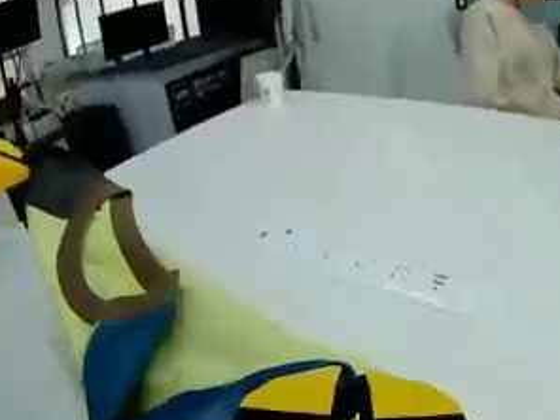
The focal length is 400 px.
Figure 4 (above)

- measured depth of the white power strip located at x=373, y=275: 0.423 m
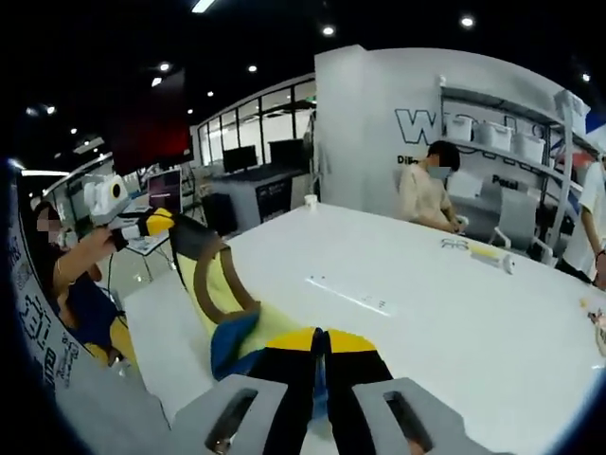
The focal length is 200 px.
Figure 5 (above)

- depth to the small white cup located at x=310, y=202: 1.121 m
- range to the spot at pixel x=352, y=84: 2.028 m
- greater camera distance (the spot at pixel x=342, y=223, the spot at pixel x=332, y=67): the spot at pixel x=332, y=67
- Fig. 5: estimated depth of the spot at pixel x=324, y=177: 2.836 m
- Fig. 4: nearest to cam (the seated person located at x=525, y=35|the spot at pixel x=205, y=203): the spot at pixel x=205, y=203
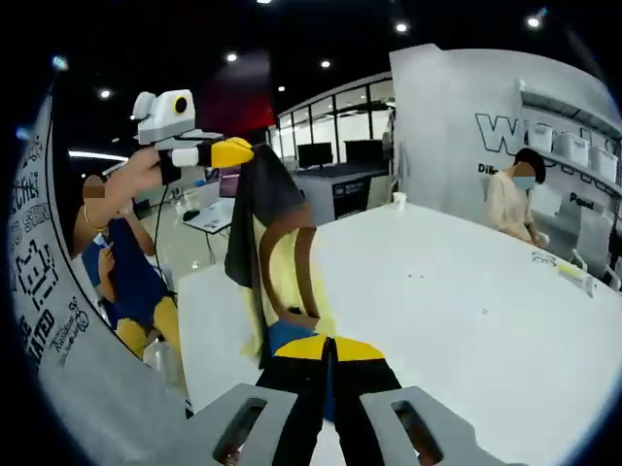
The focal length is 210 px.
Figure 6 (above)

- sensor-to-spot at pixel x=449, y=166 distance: 2.055 m
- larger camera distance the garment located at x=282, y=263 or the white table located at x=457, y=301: the white table
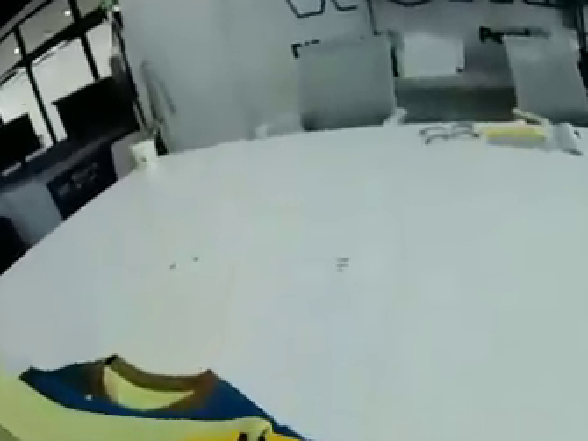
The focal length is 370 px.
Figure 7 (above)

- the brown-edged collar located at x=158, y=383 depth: 0.301 m
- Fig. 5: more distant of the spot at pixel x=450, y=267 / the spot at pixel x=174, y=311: the spot at pixel x=450, y=267
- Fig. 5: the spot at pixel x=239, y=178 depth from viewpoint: 2.532 m
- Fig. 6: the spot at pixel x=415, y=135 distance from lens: 2.169 m
